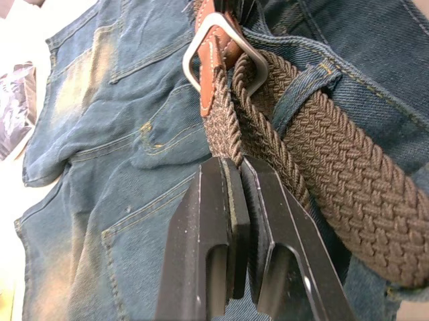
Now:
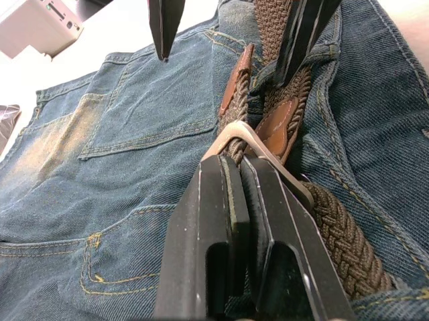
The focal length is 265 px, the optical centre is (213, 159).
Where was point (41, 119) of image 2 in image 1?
[60, 64]
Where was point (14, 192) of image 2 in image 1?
[66, 124]
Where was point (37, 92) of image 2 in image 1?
[47, 41]
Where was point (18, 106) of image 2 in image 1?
[31, 62]
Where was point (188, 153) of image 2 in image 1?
hidden
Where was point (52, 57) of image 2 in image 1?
[40, 6]
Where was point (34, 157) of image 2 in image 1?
[69, 96]
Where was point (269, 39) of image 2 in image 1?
out of view
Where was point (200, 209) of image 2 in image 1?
on the gripper
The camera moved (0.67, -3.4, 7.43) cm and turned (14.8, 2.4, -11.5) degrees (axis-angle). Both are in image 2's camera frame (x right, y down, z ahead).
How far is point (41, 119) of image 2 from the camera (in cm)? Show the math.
Match in image 1: (60, 64)
Lens distortion: small
With the camera's turn undone = (60, 64) rotated by (-14.8, -2.4, 11.5) degrees = (71, 107)
Shift in x = 71 - 41 = 30 px
Pixels from centre = 71 - 213 = -142 px
Depth = (focal length * move right - pixels from centre * move ahead) / shift = (265 * 0.67 - (-142) * 7.43) / 30 = (177.55 - (-1055.06)) / 30 = 1232.61 / 30 = 41.1 cm
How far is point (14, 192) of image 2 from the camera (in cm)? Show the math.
Match in image 1: (66, 124)
Lens distortion: small
With the camera's turn undone = (66, 124) rotated by (-14.8, -2.4, 11.5) degrees = (57, 162)
Shift in x = 57 - 14 = 43 px
Pixels from centre = 57 - 213 = -156 px
Depth = (focal length * move right - pixels from centre * move ahead) / shift = (265 * 0.67 - (-156) * 7.43) / 43 = (177.55 - (-1159.08)) / 43 = 1336.63 / 43 = 31.1 cm
